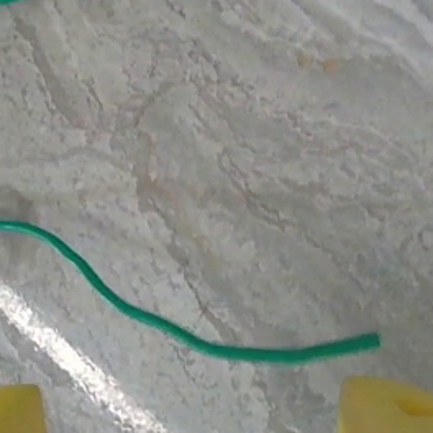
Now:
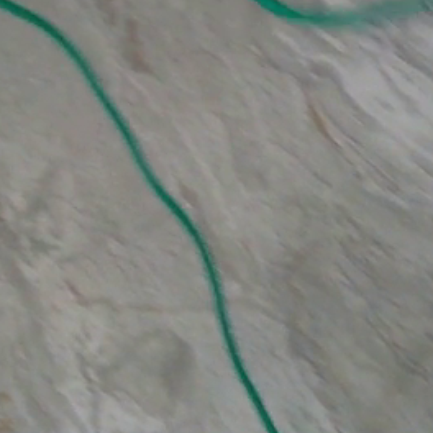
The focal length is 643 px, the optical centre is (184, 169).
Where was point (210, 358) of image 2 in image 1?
[54, 214]
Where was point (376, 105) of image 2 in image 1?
out of view
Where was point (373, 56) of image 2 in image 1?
out of view
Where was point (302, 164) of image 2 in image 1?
out of view
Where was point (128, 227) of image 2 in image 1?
out of view
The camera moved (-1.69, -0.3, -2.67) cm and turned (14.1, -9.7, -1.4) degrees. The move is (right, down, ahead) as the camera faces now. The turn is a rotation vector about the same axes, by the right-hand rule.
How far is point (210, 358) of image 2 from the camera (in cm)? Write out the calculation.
Same point in image 1: (54, 214)
Lens distortion: small
Without the rotation = (54, 214) rotated by (-14.1, 9.7, 1.4) degrees = (159, 375)
Parallax in x = 159 - 210 = -51 px
Pixels from centre = 159 - 184 = -25 px
Depth = (focal length * move right - pixels from centre * move ahead) / parallax = (643 * (-1.69) - (-25) * (-2.67)) / (-51) = (-1086.67 - 66.75) / (-51) = -1153.42 / (-51) = 22.6 cm
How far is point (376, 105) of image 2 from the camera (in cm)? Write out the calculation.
Same point in image 1: out of view, so can't triangulate
Depth by eye ≈ 22.6 cm
